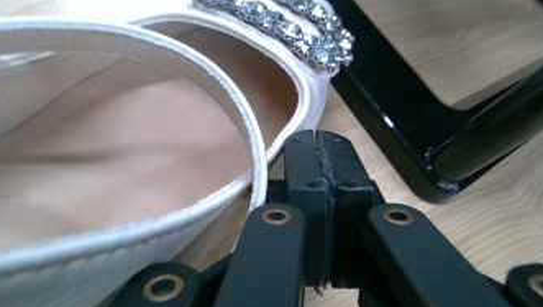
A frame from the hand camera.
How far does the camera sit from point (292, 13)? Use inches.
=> 4.8
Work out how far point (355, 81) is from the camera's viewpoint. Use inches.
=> 6.3
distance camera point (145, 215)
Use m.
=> 0.117
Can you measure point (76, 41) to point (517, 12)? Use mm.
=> 295
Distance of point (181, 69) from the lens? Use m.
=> 0.109
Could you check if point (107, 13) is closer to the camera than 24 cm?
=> yes
